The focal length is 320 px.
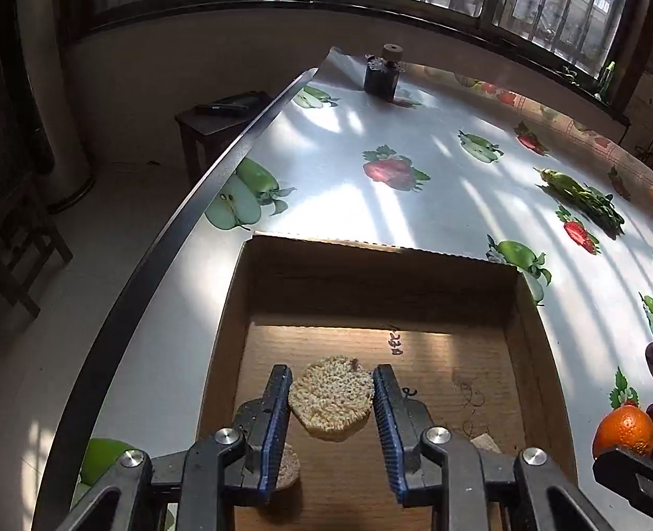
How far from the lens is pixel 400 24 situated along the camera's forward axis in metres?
0.900

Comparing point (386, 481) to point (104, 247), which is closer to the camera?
point (386, 481)

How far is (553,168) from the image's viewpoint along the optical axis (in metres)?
0.450

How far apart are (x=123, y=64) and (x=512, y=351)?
172.4 cm

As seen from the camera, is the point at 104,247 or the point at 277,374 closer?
the point at 277,374

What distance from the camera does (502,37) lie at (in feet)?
2.951

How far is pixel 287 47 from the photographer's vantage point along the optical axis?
103.0 cm

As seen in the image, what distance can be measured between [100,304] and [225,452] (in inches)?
50.06

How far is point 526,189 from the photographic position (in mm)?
373

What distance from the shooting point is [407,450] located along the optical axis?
7.1cm

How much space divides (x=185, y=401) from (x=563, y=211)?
488 mm

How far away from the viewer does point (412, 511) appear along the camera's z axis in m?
0.136

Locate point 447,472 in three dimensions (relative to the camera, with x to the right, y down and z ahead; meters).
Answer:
(0.028, 0.048, 0.061)

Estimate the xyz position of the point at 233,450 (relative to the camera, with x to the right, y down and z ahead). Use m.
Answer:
(-0.024, 0.047, 0.071)

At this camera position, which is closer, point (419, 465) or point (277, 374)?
point (419, 465)

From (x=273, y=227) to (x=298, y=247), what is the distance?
0.214 ft

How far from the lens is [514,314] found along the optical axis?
215 mm

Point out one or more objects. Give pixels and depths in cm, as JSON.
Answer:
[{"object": "shallow cardboard tray", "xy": [334, 245], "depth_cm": 20.9}, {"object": "beige ridged disc", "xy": [332, 403], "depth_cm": 10.5}]
